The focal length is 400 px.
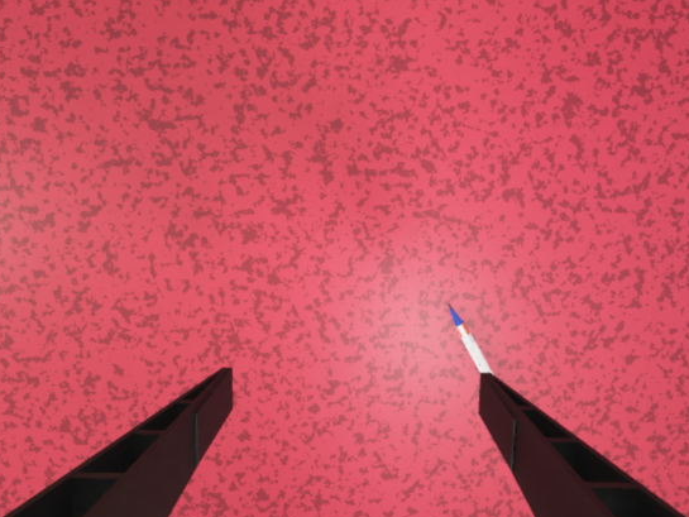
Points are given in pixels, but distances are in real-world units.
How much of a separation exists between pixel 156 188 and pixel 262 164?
71mm

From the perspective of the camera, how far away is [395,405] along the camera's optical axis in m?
0.282

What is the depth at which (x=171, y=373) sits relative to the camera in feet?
0.928

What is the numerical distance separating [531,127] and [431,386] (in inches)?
7.28

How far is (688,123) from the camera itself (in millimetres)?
249

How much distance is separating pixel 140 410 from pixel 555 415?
0.289 metres

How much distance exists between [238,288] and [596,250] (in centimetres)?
24.1

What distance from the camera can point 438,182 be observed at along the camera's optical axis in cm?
25.9

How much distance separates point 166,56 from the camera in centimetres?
25.3

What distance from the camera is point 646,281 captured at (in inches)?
10.41

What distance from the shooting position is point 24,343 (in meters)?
0.283

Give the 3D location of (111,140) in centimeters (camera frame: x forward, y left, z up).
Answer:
(26.2, 14.9, 7.5)

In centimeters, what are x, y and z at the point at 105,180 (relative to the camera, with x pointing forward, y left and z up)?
(26.6, 15.4, 5.1)

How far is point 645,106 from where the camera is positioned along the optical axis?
24.9 cm
